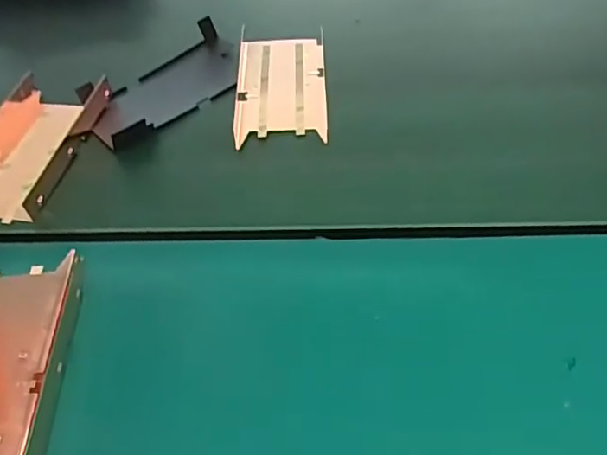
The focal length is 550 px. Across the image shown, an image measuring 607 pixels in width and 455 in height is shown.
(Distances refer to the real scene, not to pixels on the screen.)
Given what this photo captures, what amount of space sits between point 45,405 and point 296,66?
1.259 ft

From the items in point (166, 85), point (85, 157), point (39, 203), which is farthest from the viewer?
point (166, 85)

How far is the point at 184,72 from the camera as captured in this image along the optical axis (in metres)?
0.59

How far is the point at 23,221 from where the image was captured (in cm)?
46.3

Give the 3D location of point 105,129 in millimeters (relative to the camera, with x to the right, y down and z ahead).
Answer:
(-191, -95, 534)

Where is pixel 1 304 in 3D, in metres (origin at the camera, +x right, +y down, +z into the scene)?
(-0.248, 0.063, 0.453)

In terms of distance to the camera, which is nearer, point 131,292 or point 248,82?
point 131,292

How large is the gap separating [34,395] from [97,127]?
0.908 feet

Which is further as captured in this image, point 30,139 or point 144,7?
point 144,7

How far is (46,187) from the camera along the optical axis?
469 millimetres

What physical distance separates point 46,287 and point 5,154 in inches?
8.08

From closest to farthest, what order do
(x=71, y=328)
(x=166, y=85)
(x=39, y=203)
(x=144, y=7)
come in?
(x=71, y=328) → (x=39, y=203) → (x=166, y=85) → (x=144, y=7)

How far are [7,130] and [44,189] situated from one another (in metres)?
0.11

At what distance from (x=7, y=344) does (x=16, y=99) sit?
9.33 inches

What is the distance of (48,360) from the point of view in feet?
1.16

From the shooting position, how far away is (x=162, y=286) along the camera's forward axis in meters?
0.51

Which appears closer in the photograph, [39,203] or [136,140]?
[39,203]

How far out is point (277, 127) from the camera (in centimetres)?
51.2

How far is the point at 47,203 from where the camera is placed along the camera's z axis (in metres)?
0.47

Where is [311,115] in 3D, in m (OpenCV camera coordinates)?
(0.008, -0.105, 0.519)

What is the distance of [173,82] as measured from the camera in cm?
57.8

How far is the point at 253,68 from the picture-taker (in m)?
0.56
